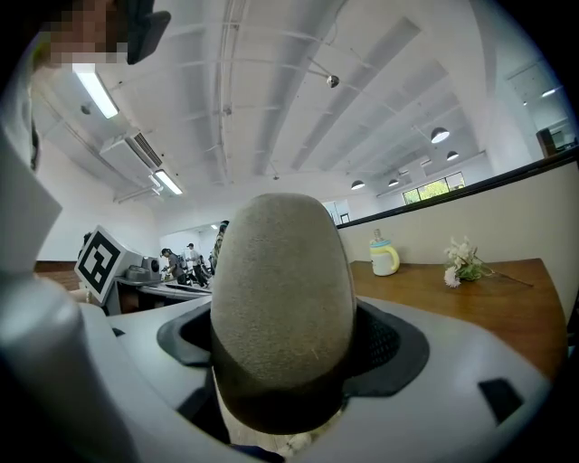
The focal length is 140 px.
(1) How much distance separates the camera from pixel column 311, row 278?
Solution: 7.9 centimetres
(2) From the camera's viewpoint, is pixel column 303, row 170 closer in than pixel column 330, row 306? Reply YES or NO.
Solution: NO
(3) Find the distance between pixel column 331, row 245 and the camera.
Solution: 8.8 centimetres
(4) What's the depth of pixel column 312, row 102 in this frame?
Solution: 232.0 centimetres
